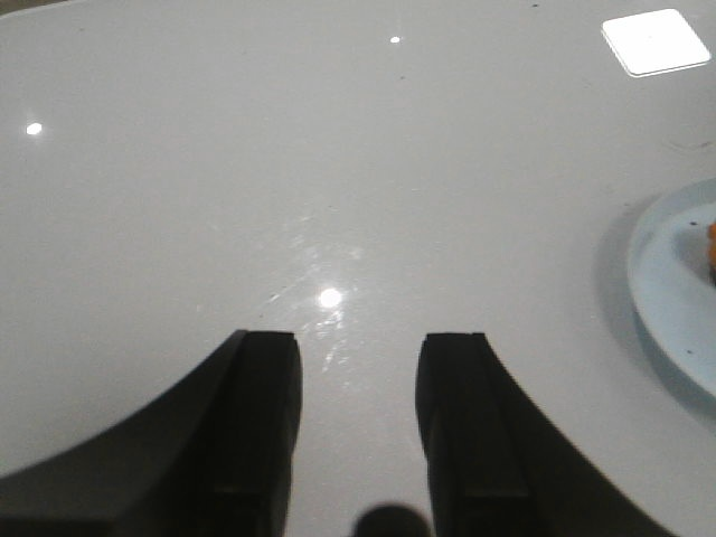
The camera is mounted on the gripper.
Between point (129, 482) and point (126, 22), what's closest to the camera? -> point (129, 482)
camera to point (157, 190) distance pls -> 19.1 inches
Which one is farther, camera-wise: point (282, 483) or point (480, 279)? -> point (480, 279)
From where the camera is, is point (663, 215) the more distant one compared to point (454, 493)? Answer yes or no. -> yes
